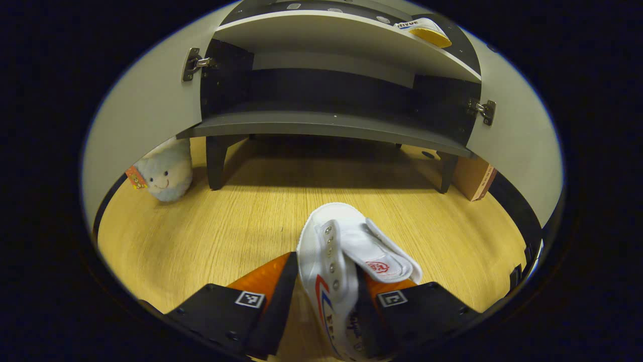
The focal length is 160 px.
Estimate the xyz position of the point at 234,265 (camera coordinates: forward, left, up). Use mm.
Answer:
(145, 101, -106)

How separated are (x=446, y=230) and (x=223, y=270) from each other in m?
0.344

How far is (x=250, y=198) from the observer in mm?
236

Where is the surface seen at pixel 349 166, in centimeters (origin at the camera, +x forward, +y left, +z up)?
(33.9, -6.3, 4.4)

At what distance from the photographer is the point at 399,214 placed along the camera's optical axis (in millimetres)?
236

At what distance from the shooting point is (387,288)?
7.6 centimetres

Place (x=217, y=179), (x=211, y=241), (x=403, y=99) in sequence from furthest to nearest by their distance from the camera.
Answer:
1. (x=403, y=99)
2. (x=217, y=179)
3. (x=211, y=241)

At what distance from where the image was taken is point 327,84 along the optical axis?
36.5cm

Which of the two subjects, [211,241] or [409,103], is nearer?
[211,241]

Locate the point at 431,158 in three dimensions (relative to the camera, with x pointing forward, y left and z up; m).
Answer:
(0.442, -0.374, 0.099)

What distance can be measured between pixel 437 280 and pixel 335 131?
10.63 inches

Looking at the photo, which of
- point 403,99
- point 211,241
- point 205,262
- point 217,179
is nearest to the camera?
point 205,262

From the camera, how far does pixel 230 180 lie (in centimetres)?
26.4

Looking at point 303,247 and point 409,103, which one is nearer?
point 303,247

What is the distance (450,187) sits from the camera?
31.4 centimetres

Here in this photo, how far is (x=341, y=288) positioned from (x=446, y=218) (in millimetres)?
268

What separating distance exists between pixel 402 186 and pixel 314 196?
18.2cm

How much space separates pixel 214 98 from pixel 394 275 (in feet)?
1.149

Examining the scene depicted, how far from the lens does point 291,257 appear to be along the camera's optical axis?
0.136 meters

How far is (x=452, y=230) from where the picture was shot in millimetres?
208

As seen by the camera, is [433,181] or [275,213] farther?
[433,181]

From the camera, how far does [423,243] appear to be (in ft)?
0.626

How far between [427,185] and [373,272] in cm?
30.9
